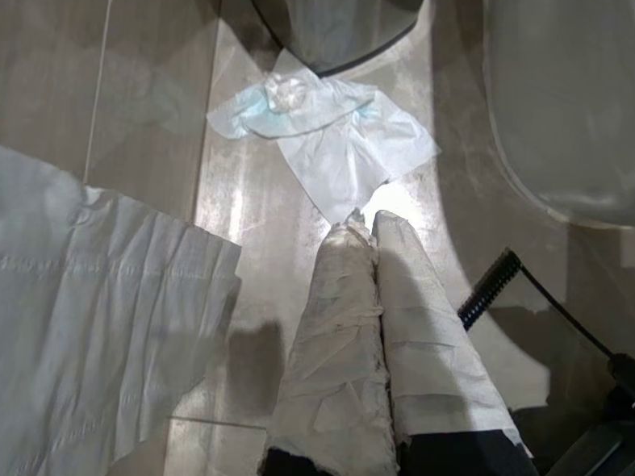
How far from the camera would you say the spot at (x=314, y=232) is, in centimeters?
63.9 centimeters
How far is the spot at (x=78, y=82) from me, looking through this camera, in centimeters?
34.7 centimeters
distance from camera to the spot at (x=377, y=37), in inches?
23.7 inches
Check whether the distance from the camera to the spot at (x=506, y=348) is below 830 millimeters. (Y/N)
Y
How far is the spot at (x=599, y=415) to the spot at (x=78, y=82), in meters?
0.650 meters
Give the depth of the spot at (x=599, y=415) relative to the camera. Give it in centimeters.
62.0 centimeters
